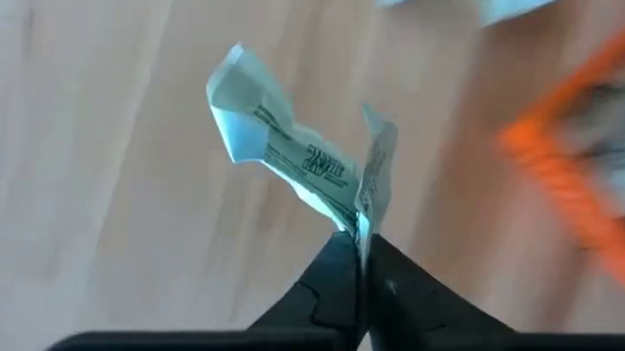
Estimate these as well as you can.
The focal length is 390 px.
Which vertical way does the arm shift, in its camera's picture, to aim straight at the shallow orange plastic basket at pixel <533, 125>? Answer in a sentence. To face the shallow orange plastic basket at pixel <533, 125> head-on, the arm should shift in its camera frame up.
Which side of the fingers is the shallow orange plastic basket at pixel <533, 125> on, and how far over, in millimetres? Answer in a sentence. Lining my fingers up with the shallow orange plastic basket at pixel <533, 125> takes a sideways move of 70 mm to the right.
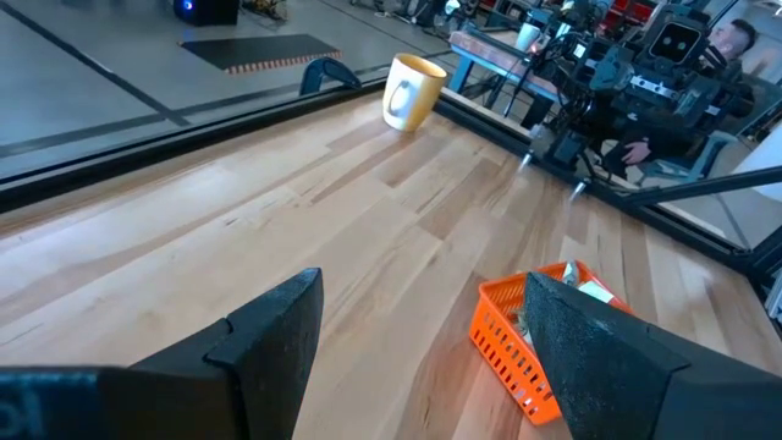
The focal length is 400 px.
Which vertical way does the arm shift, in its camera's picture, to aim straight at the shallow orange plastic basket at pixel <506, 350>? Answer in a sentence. To face the shallow orange plastic basket at pixel <506, 350> head-on, the arm should shift in its camera frame down.
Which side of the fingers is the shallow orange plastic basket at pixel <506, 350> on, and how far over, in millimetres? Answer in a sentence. Lining my fingers up with the shallow orange plastic basket at pixel <506, 350> takes a sideways move of 78 mm to the right.
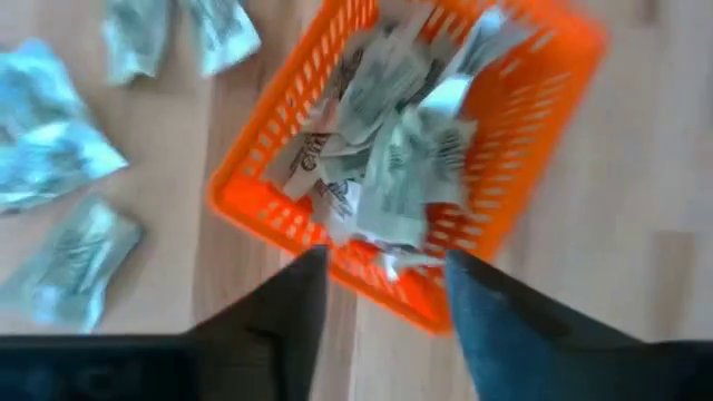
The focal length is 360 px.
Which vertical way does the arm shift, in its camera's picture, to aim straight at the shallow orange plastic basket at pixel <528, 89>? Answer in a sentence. To face the shallow orange plastic basket at pixel <528, 89> head-on, the arm should shift in its camera frame up.
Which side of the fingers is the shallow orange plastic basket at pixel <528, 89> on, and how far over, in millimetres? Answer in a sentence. Lining my fingers up with the shallow orange plastic basket at pixel <528, 89> takes a sideways move of 79 mm to the right.
